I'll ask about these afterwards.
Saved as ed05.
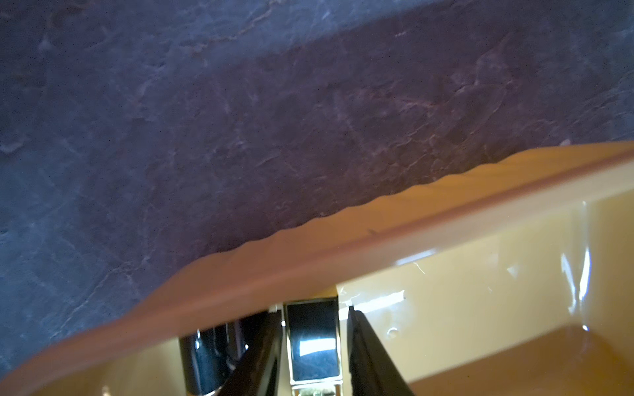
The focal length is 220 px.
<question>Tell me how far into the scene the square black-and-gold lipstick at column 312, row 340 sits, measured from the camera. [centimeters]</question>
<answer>9 centimetres.</answer>
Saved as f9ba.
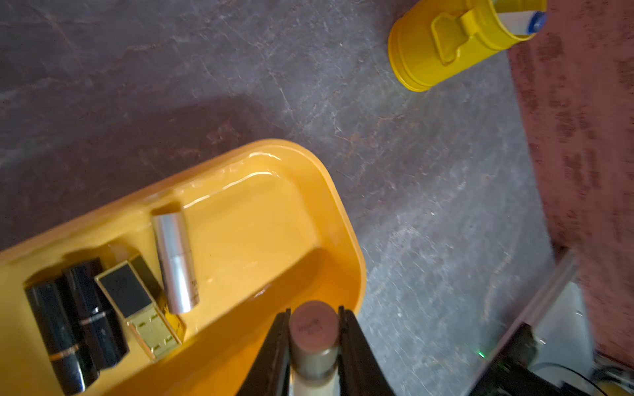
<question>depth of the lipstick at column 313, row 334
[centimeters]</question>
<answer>8 centimetres.</answer>
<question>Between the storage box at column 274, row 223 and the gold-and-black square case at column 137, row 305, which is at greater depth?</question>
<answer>The storage box.</answer>
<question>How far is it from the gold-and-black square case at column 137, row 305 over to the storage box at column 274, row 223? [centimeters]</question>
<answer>12 centimetres.</answer>
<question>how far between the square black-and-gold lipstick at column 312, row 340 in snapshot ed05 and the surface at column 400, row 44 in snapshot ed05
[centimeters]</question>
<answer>12 centimetres.</answer>
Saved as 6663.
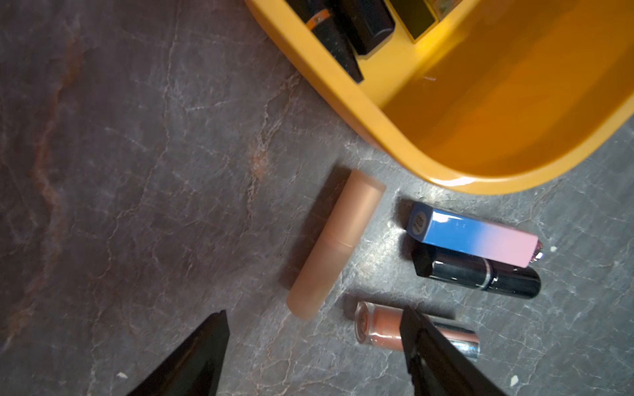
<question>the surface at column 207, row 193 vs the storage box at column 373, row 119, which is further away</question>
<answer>The surface at column 207, row 193.</answer>
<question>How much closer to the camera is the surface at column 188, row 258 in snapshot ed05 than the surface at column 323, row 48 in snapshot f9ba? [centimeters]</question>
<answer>14 centimetres.</answer>
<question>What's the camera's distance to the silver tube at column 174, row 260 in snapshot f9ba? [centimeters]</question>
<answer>18 centimetres.</answer>
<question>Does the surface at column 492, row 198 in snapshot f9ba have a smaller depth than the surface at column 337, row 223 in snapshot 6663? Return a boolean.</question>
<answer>False</answer>
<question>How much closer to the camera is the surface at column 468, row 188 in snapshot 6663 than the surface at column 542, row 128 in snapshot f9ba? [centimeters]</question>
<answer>38 centimetres.</answer>
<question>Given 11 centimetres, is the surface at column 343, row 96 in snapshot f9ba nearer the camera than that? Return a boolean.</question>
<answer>False</answer>
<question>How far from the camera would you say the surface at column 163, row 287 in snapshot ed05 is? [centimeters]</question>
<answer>11 centimetres.</answer>
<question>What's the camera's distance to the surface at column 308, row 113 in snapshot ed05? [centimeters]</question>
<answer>10 centimetres.</answer>
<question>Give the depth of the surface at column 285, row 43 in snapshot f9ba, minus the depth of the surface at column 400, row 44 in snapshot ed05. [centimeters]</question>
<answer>14 centimetres.</answer>
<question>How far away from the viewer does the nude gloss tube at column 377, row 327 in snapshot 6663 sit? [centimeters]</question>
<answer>13 centimetres.</answer>
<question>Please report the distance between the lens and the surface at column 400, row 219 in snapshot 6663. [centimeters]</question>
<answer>14 centimetres.</answer>
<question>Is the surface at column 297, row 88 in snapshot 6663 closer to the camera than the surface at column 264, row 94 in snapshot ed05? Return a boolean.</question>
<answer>False</answer>
